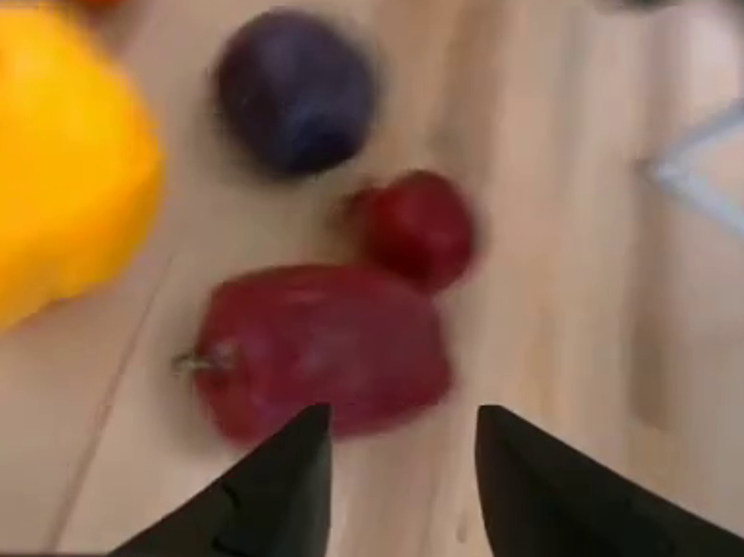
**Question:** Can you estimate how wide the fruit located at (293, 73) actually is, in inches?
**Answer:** Around 2.2 inches, I'd say.

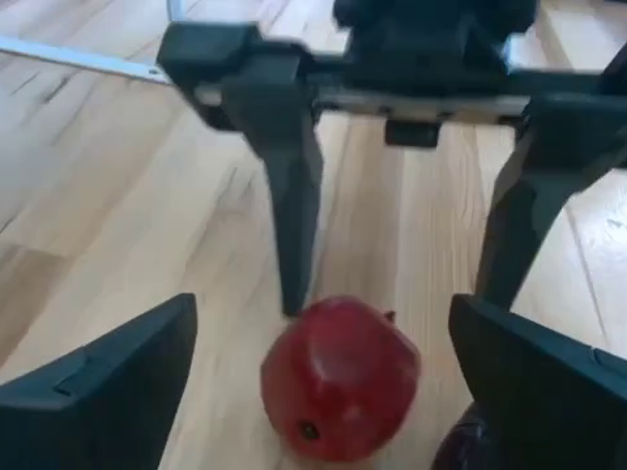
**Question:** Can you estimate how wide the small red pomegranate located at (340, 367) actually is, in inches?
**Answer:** Around 1.7 inches, I'd say.

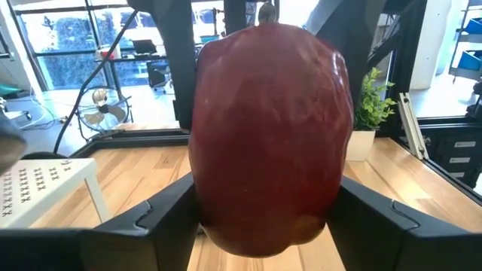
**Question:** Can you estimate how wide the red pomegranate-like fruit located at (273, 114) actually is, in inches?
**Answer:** Around 2.0 inches, I'd say.

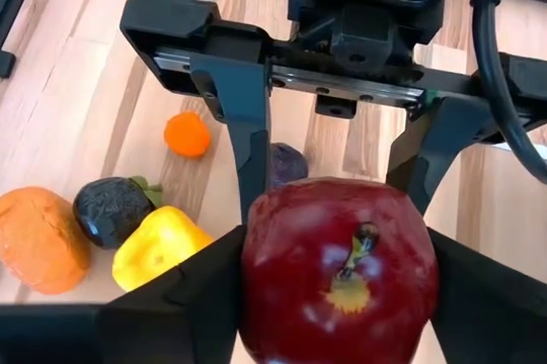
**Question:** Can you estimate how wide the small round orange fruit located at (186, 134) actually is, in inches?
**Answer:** Around 1.5 inches, I'd say.

